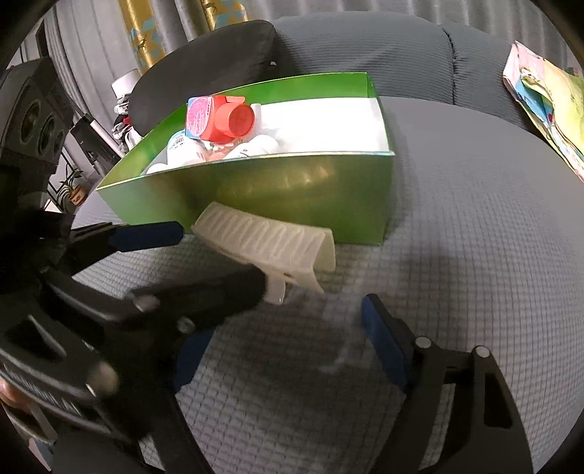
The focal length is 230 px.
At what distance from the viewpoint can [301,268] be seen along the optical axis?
0.327 feet

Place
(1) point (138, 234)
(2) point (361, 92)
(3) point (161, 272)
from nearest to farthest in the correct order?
1. (1) point (138, 234)
2. (3) point (161, 272)
3. (2) point (361, 92)

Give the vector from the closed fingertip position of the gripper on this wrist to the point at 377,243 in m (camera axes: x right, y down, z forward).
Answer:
(0.054, -0.034, 0.013)

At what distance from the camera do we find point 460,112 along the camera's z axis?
26.7 centimetres

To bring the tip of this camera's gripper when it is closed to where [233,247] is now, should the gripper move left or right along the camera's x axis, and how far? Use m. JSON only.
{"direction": "left", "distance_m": 0.033}

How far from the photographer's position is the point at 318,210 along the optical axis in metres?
0.13

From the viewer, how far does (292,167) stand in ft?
0.35

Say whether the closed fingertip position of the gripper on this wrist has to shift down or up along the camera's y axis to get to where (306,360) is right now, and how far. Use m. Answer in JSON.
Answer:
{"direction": "down", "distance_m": 0.029}

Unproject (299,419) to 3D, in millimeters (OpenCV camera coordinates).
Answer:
(3, 92, 87)

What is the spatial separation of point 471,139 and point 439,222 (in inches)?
7.42

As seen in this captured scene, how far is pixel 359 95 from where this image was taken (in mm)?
226

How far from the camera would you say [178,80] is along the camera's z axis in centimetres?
31.4

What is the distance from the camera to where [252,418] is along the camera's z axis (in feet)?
0.30

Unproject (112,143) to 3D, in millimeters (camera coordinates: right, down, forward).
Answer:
(-1077, -564, 915)

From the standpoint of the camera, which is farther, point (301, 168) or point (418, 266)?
point (418, 266)

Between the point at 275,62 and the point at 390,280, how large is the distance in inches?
18.84

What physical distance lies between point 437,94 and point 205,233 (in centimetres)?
49.9

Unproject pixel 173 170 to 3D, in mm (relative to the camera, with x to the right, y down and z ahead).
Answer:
(-76, -43, 124)

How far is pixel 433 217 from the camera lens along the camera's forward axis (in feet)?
0.48

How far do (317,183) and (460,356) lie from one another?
0.346 feet

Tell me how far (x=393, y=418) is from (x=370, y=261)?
0.319 feet

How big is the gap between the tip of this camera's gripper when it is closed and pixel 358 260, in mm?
48

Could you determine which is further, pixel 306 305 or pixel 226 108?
pixel 226 108

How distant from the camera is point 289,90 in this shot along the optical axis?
240 mm

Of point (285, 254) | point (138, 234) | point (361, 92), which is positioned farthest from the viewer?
point (361, 92)

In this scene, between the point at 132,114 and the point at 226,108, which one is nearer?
the point at 226,108

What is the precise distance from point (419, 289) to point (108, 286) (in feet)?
0.89
